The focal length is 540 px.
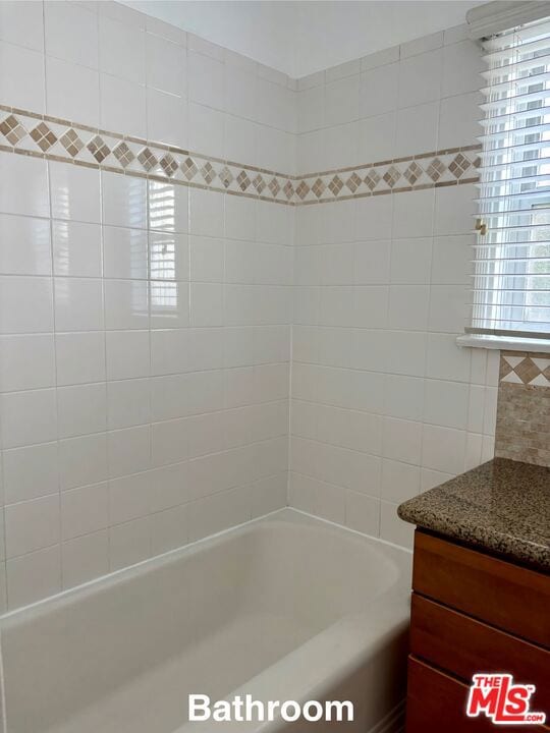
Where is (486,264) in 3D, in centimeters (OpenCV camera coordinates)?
(68, -33, 174)

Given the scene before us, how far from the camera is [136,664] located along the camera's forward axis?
1773 millimetres

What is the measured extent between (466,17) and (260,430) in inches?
62.3

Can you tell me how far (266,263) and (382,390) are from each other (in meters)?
0.69

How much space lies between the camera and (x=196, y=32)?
1853mm

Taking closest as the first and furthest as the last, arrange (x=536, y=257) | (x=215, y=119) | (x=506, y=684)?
1. (x=506, y=684)
2. (x=536, y=257)
3. (x=215, y=119)

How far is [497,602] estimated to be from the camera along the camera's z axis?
4.01ft

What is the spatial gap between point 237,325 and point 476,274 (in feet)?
2.90

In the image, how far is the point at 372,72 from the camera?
1972 millimetres

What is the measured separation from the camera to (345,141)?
2076mm

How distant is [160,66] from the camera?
1.77 m

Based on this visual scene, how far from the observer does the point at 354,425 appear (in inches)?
84.2

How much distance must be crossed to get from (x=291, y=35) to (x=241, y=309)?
1133mm

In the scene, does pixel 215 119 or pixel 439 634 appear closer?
pixel 439 634

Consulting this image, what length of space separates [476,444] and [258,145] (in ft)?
4.52

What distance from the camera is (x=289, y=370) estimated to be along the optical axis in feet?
7.70

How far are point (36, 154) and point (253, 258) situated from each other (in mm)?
866

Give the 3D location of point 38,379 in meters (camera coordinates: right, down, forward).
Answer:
(-0.69, 0.04, 1.57)

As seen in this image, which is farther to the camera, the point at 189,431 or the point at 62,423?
the point at 189,431

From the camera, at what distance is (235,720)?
117 centimetres

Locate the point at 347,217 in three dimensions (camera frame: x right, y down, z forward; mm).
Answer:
(282, -578, 2092)

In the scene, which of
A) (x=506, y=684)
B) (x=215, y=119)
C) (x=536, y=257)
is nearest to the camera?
(x=506, y=684)
